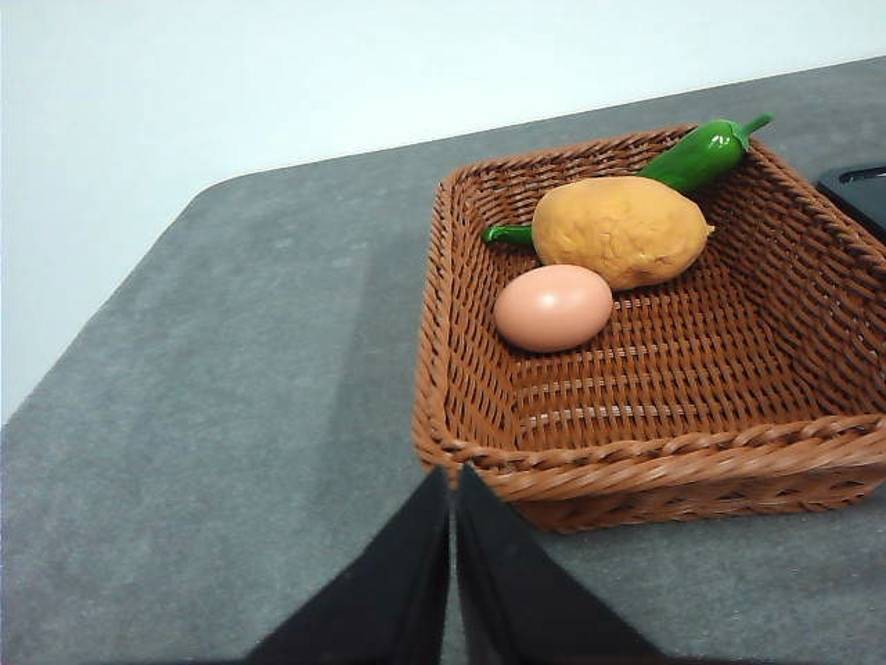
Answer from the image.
Set the gripper width for the pale egg: how wide is it (mm)?
Answer:
58 mm.
Okay, the pale egg versus the green chili pepper: which one's closer to the camera?
Answer:
The pale egg.
How far are the yellow-brown potato at (x=622, y=230) and the green chili pepper at (x=705, y=154) from each other (mm)?
Answer:
86 mm.
i need the depth for the yellow-brown potato
Measure in mm.
Answer:
321 mm.
